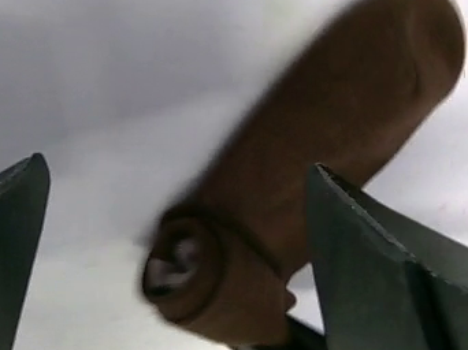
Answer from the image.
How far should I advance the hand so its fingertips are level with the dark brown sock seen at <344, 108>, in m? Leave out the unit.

0.049

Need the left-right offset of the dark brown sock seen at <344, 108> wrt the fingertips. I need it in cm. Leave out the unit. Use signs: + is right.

6.2

